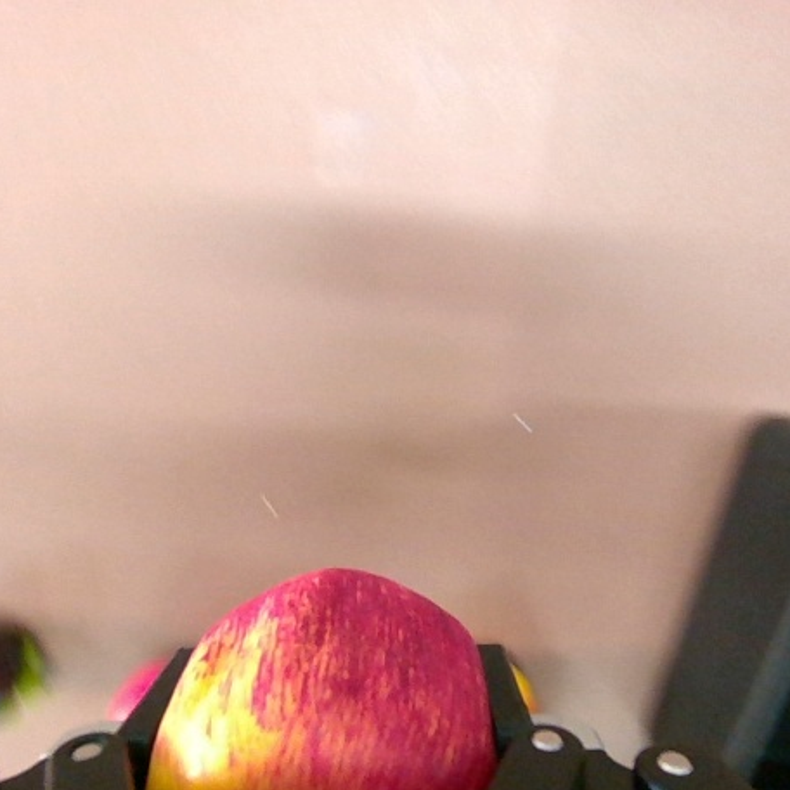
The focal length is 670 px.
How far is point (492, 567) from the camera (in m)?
0.381
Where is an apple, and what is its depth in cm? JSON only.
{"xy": [321, 704], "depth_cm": 10.6}
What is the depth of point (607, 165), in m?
0.297
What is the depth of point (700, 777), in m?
0.100
